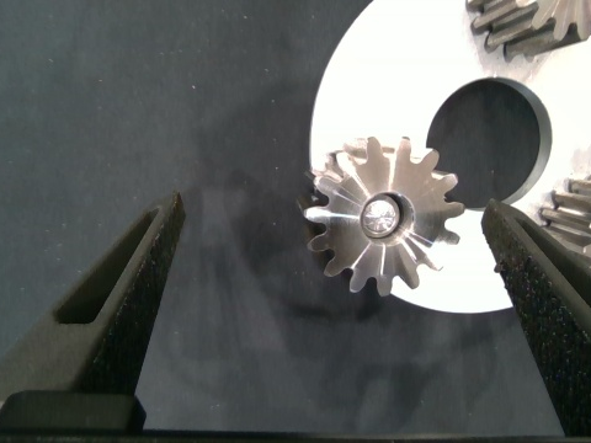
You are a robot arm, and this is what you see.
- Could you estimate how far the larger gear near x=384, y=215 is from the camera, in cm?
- Maybe 12.0 centimeters.
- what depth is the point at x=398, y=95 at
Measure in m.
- 0.140 meters or so.
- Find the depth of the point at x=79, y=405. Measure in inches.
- 2.4 inches or so.
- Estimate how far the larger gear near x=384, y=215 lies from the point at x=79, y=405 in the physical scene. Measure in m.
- Roughly 0.090 meters.
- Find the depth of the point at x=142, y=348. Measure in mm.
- That's 93 millimeters.
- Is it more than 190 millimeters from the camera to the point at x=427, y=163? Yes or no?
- no
